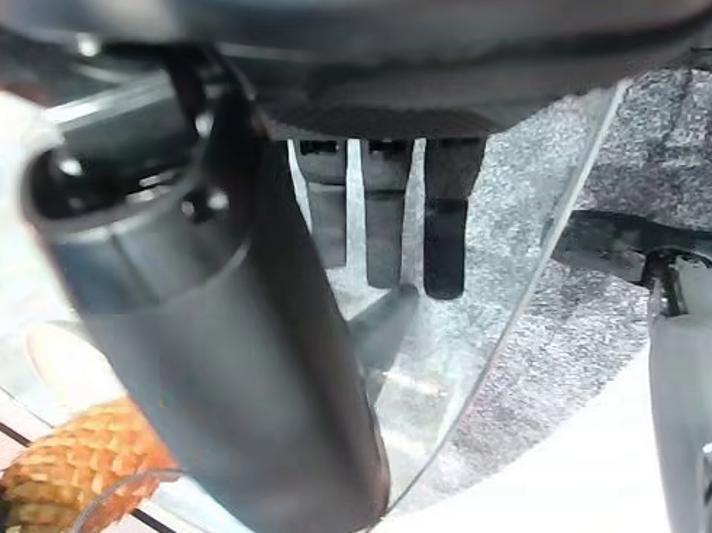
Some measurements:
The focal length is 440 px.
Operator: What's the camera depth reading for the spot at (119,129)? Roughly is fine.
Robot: 5 cm
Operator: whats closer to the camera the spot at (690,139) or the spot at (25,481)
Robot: the spot at (25,481)
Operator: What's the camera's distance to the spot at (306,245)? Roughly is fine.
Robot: 7 cm
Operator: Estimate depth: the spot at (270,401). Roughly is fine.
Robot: 7 cm
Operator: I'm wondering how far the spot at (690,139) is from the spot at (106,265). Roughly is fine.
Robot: 57 cm
